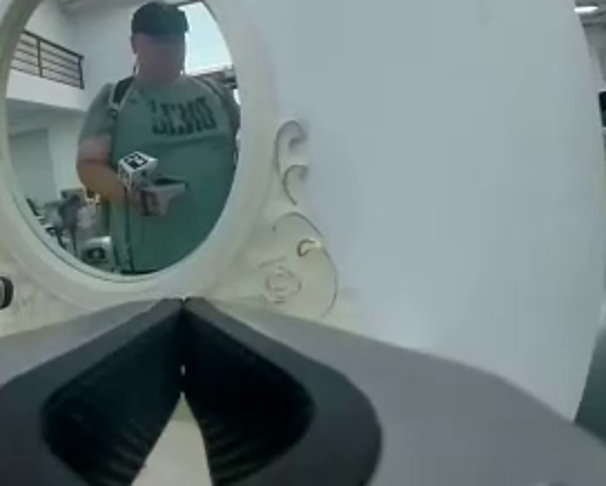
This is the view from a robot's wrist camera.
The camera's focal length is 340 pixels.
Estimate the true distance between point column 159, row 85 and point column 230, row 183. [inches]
7.7 in.
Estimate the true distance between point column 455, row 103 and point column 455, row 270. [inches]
9.9 in.
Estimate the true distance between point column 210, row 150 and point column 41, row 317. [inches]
16.9 in.
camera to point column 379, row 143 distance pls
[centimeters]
48.1 cm.
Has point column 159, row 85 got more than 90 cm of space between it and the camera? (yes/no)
No.
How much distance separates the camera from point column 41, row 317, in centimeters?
49.8 cm.
